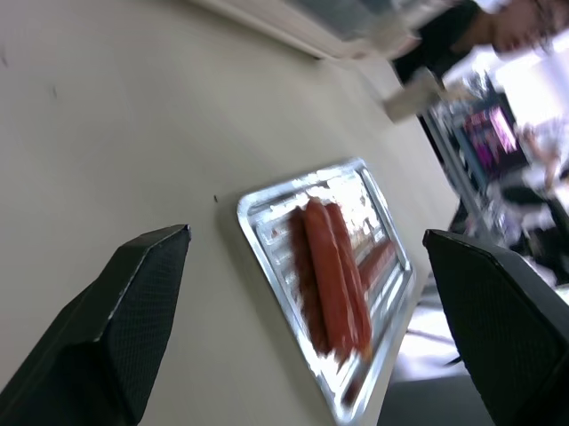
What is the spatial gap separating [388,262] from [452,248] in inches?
9.59

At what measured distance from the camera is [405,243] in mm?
384

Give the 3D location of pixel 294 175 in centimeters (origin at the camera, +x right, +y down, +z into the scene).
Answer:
(0.8, -2.8, 24.9)

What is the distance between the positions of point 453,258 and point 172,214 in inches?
4.60

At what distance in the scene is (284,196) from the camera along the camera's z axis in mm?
229

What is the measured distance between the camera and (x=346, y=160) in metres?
0.34

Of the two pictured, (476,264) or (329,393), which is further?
(329,393)

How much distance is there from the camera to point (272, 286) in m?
0.19

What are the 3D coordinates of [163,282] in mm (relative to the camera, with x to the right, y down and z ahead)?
(-28, 16, 80)

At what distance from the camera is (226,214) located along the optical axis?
0.18 meters

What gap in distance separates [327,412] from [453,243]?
143 mm

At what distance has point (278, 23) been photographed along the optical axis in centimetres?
27.5

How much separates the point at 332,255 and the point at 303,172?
0.07 m

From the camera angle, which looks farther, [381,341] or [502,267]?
[381,341]

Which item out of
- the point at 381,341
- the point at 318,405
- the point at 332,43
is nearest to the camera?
the point at 318,405

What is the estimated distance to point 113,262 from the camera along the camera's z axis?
70 millimetres

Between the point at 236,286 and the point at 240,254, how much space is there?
0.057 ft

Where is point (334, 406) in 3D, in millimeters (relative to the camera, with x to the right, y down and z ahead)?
(28, 106, 189)

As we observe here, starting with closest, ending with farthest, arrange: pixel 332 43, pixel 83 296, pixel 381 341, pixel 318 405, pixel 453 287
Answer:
pixel 83 296 < pixel 453 287 < pixel 318 405 < pixel 381 341 < pixel 332 43

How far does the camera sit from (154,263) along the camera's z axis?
0.07m

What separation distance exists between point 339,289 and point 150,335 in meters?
0.15

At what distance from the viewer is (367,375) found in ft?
0.72

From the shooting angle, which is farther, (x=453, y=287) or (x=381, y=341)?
(x=381, y=341)
